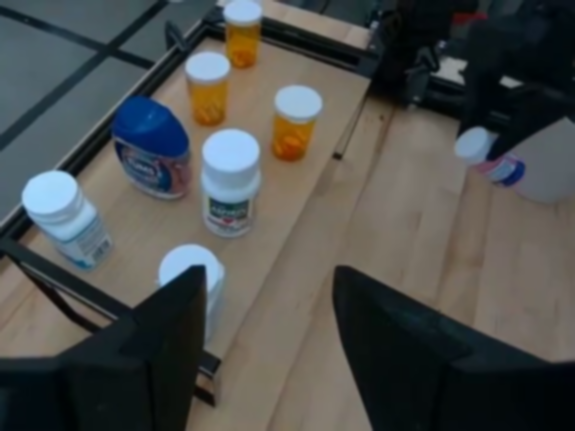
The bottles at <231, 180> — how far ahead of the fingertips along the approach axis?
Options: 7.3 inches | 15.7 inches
7.3 inches
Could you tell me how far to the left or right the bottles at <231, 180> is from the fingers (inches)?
Left: 0.7 inches.
